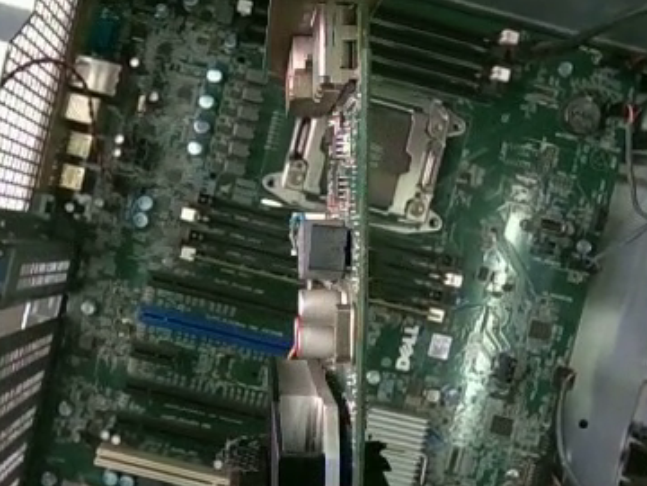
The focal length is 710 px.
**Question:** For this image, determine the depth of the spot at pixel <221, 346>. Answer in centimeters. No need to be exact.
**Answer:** 39 cm.

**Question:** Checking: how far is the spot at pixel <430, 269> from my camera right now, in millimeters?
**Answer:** 402 mm.

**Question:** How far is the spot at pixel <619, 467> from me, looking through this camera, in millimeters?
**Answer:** 429 mm.

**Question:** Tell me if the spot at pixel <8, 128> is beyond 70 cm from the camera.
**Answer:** No.

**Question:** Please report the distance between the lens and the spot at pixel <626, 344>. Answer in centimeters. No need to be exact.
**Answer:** 43 cm.

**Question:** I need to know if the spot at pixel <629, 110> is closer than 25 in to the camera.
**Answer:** Yes.

